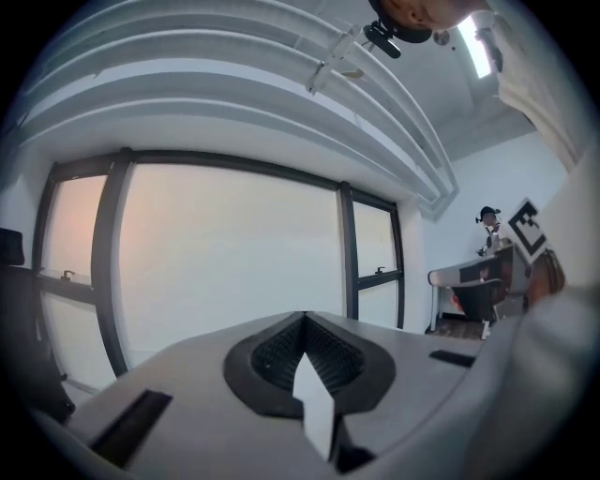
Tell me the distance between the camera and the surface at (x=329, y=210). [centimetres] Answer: 123.9 centimetres.
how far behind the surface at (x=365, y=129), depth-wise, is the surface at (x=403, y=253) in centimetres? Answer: 69.3 centimetres.
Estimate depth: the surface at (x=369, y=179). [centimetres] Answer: 119.8 centimetres.
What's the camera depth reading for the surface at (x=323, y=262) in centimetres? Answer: 112.4 centimetres.
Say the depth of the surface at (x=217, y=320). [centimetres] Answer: 72.9 centimetres.
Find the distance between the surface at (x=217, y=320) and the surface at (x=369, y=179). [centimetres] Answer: 164.1 centimetres.
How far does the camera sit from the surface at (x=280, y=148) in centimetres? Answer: 84.9 centimetres.
